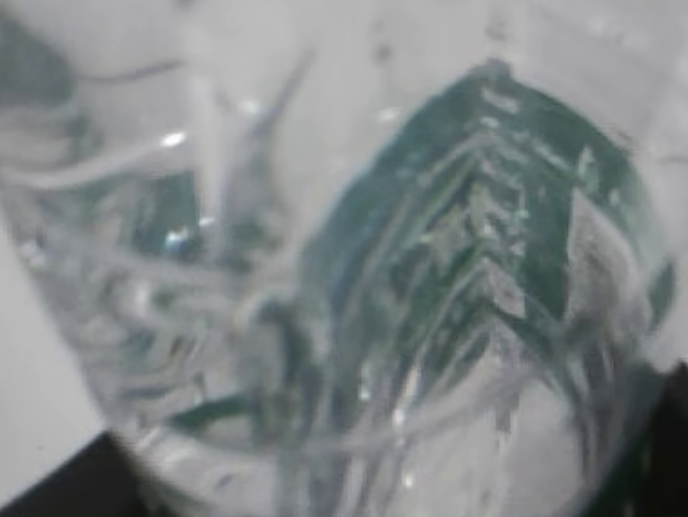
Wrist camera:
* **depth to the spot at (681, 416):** 90 mm
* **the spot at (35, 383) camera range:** 331 mm
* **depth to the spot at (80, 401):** 357 mm
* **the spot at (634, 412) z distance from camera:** 98 mm
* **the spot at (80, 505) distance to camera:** 81 mm
